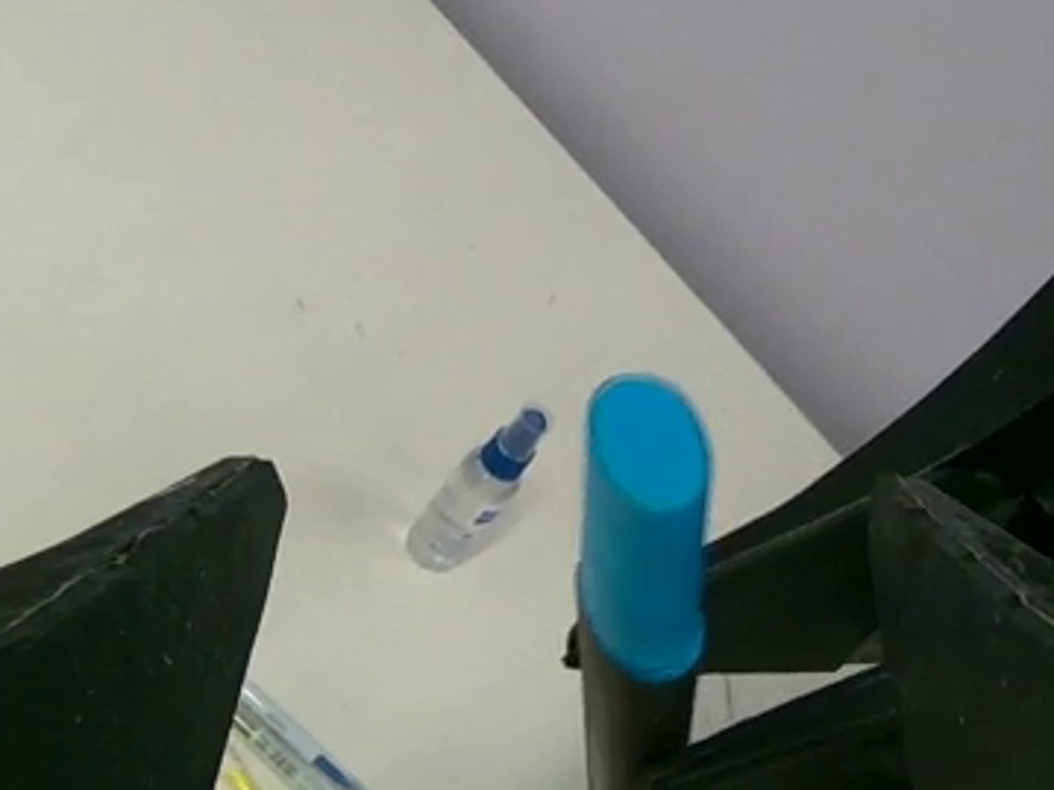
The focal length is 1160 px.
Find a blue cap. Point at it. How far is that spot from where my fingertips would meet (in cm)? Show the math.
Where the fingertips would meet: at (566, 492), depth ≈ 14.9 cm
Blue cap: at (650, 453), depth ≈ 14.5 cm
Forward = object depth − fingertip depth = 14.5 − 14.9 = -0.4 cm
Right of the fingertips ≈ 1.1 cm
Down from the fingertips ≈ -0.5 cm
Total distance = √(forward² + right² + down²) = √((-0.4)² + 1.1² + (-0.5)²) = 1.3 cm
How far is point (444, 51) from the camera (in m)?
0.890
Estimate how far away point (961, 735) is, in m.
0.110
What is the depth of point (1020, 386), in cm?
20.2
